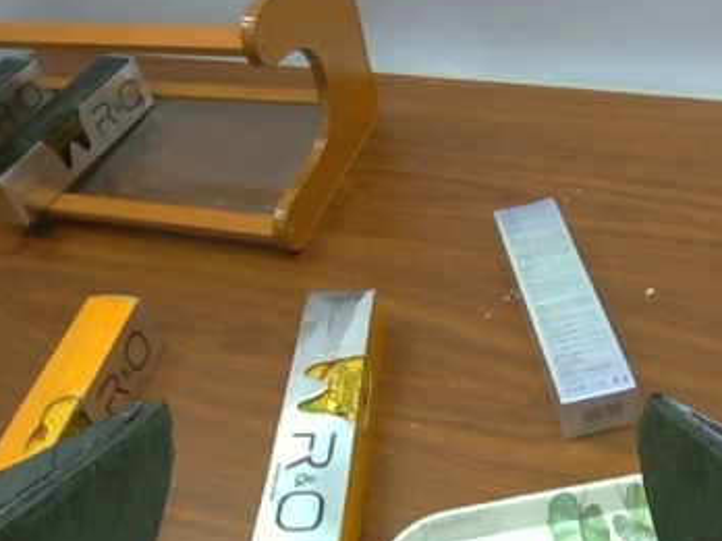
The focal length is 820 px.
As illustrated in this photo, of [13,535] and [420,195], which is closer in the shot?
[13,535]

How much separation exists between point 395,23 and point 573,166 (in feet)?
0.828

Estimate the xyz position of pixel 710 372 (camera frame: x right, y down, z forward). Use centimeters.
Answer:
(21.1, 6.1, 47.8)

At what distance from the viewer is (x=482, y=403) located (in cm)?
49.9

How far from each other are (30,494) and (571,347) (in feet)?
1.326

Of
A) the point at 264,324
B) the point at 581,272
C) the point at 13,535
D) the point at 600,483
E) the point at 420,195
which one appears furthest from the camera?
the point at 420,195

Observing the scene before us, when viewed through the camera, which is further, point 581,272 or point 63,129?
point 63,129

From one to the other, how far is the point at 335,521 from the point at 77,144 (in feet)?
1.482

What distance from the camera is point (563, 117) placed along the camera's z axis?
0.684 metres

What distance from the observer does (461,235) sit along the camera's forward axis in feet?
2.000

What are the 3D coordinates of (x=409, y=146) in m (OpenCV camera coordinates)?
(0.042, -0.105, 0.700)

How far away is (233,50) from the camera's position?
1.831 feet

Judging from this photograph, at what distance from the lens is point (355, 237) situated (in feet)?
2.076

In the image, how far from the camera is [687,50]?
675mm

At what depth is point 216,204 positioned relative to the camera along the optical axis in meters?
0.678

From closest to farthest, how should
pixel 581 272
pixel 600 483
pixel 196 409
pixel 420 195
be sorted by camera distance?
1. pixel 600 483
2. pixel 581 272
3. pixel 196 409
4. pixel 420 195

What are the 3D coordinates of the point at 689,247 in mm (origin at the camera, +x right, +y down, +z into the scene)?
(227, -16, 552)

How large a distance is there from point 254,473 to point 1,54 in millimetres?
620

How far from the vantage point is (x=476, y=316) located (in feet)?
1.805

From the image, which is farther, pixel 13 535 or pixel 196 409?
pixel 196 409

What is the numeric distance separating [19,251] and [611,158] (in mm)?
497

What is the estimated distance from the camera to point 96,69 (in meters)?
0.767

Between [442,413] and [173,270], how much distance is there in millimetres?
264
